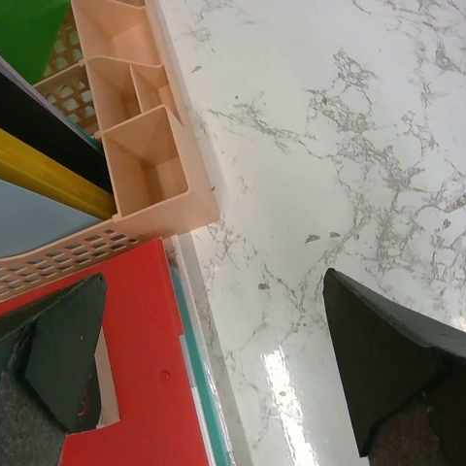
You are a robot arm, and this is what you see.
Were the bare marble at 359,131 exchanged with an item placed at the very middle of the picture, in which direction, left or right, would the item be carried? Right
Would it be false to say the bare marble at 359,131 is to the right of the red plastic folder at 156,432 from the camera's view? No
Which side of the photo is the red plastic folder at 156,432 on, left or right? Left
